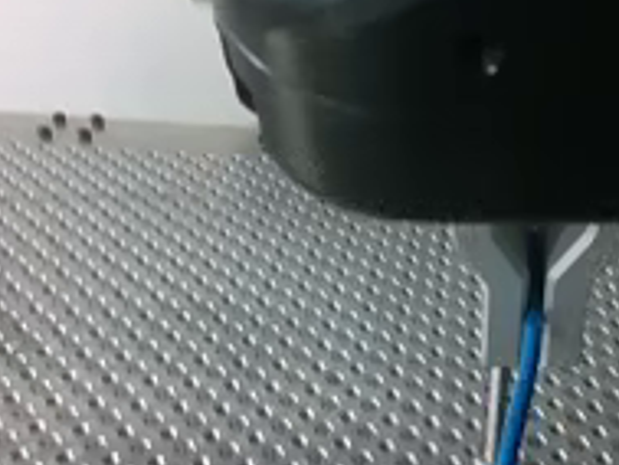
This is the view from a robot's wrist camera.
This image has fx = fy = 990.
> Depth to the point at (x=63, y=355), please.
Approximately 52.9 centimeters.
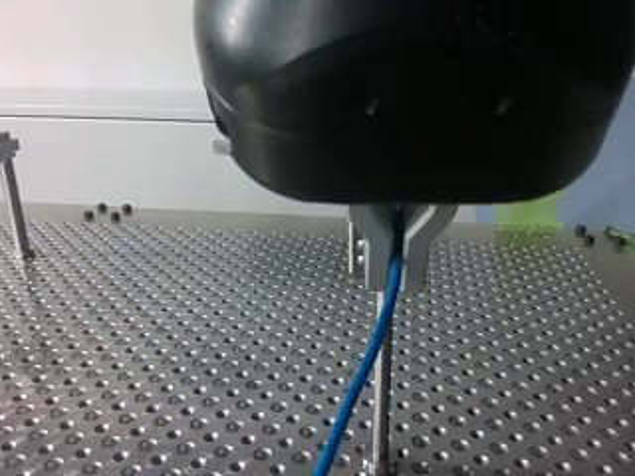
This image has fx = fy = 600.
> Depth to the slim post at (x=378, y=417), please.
Approximately 28.1 centimeters.
